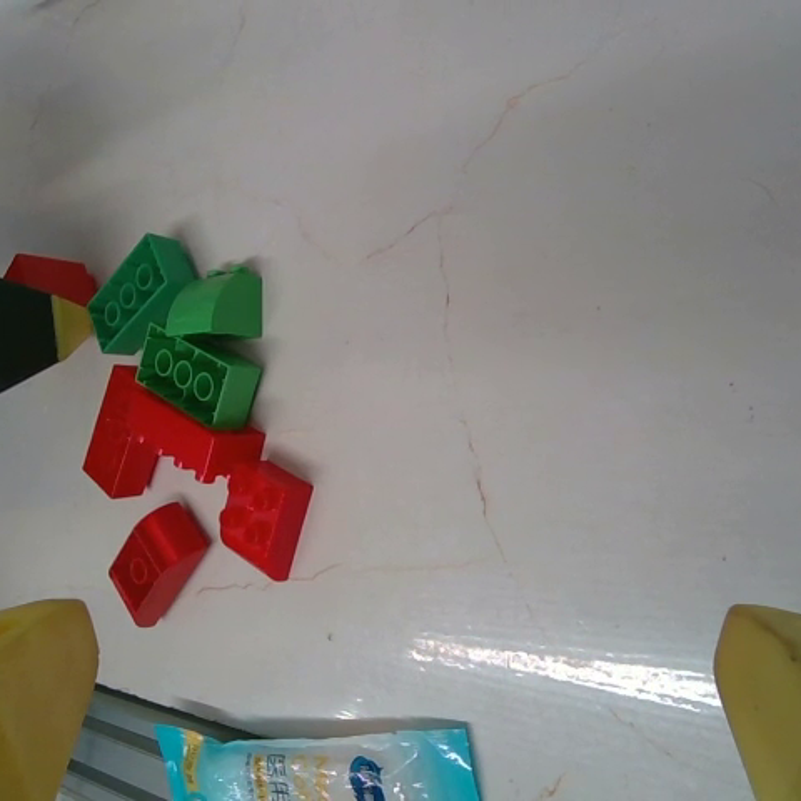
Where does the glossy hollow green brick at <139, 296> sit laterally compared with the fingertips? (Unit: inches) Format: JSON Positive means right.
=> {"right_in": -5.3}
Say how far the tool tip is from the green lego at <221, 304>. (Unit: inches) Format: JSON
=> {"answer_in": 8.9}
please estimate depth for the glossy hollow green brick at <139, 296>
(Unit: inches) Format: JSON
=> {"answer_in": 13.0}
